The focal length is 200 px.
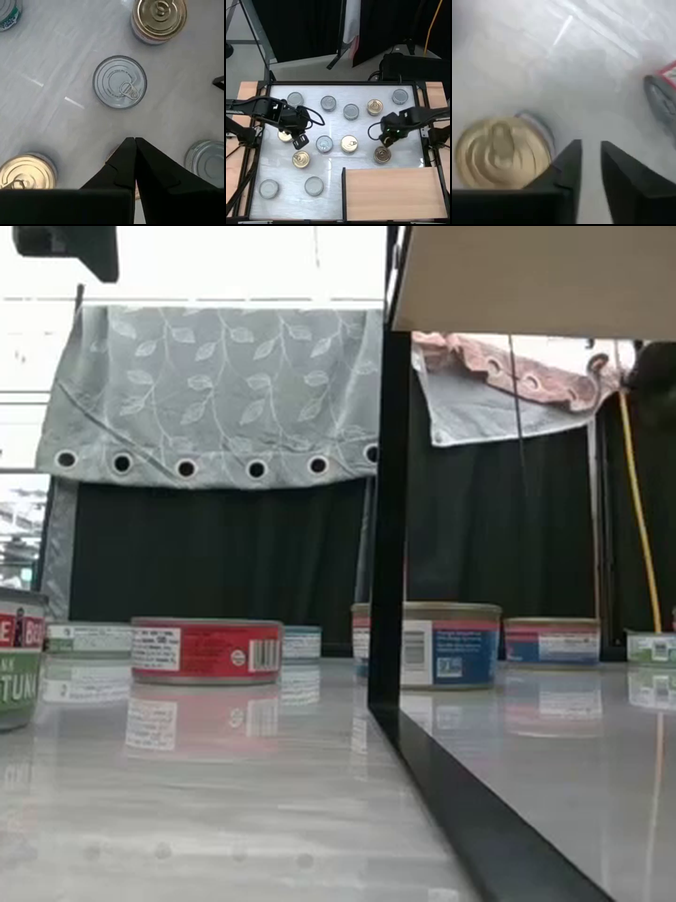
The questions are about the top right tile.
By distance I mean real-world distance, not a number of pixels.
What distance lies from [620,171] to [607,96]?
0.134 m

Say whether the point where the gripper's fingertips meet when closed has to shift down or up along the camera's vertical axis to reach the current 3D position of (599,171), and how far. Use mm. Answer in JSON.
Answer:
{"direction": "down", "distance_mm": 47}

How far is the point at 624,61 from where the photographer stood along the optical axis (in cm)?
18.9

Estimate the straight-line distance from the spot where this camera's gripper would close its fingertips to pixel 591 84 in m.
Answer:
0.100

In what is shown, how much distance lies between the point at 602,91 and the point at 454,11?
0.523ft

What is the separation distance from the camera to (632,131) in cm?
20.4

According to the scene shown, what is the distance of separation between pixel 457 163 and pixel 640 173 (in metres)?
0.167

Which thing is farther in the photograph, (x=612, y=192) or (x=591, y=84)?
(x=591, y=84)

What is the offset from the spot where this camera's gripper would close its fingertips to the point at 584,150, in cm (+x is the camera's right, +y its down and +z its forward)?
(0.6, 2.2, 10.5)

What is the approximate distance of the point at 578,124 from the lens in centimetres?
20.7

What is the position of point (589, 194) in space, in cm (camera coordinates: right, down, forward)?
(2.9, 9.3, 22.5)

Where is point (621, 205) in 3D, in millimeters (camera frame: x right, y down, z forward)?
(21, 34, 72)

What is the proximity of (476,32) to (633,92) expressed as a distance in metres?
0.162

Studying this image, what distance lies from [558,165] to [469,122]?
17.5 cm

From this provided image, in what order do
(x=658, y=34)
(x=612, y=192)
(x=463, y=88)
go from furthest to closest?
(x=463, y=88), (x=658, y=34), (x=612, y=192)

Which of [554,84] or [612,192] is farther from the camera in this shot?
[554,84]

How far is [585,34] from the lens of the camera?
0.187m

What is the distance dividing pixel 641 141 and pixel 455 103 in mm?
198

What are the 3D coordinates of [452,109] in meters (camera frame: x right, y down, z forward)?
(-0.117, -0.002, 0.216)

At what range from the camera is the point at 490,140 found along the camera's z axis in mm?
177

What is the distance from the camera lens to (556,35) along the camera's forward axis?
18.9 cm

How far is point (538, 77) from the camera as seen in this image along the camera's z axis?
0.200 metres

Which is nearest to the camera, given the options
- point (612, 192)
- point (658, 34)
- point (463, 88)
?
point (612, 192)

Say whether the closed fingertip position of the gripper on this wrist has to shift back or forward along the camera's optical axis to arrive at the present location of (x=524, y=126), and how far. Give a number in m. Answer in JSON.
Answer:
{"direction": "forward", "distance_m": 0.067}

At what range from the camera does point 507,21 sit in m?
0.191

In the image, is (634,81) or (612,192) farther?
(634,81)

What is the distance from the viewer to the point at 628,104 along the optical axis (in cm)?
19.8
